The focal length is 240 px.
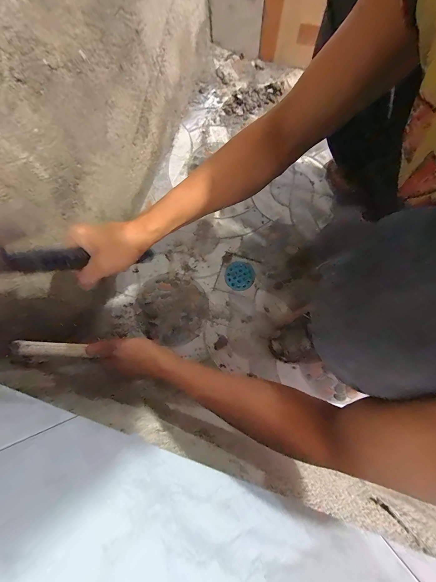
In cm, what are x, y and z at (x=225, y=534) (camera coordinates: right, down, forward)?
(0.5, 15.4, 15.1)

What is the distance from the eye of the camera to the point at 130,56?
0.424 m

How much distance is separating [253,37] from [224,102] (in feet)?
0.584

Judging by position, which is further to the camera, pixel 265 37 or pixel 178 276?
pixel 265 37

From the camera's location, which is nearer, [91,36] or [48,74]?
[48,74]

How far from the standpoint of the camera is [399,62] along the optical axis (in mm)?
256

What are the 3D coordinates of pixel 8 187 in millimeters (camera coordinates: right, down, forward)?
(-263, -131, 300)

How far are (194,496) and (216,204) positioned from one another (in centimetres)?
33.6

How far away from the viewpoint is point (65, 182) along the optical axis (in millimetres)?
375

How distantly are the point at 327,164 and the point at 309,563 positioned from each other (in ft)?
2.452

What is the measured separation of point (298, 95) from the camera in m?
0.293

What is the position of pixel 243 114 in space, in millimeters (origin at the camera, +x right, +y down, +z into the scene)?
(73, -509, 688)

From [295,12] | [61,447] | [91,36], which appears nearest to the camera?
[61,447]

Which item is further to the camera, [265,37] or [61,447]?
[265,37]

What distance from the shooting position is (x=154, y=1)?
44.9cm

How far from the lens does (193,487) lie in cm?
18.8

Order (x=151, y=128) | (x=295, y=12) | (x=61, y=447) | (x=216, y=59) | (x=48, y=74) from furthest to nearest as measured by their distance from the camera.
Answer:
(x=216, y=59) > (x=295, y=12) > (x=151, y=128) > (x=48, y=74) > (x=61, y=447)

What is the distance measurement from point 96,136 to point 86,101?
0.050m

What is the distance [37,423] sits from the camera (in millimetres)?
204

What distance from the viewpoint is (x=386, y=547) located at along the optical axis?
194 millimetres

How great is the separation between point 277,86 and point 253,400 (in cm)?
82.9

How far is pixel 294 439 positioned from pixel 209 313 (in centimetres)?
33.7

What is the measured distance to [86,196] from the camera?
0.427 m
